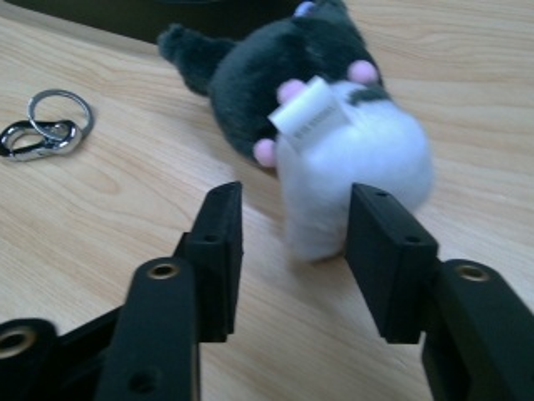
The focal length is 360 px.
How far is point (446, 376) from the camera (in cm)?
6.4
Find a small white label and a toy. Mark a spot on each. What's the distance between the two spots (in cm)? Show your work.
Small white label: at (307, 117), depth ≈ 10.2 cm
Toy: at (364, 146), depth ≈ 10.6 cm
Difference across the image ≈ 1.9 cm
Depth difference = 10.6 − 10.2 = 0.4 cm
Distance = √(difference across the image² + depth difference²) = √(1.9² + 0.4²) = 1.9 cm
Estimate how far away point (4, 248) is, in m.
0.161
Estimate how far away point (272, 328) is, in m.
0.131
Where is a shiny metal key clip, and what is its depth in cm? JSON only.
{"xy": [62, 136], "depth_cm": 17.9}
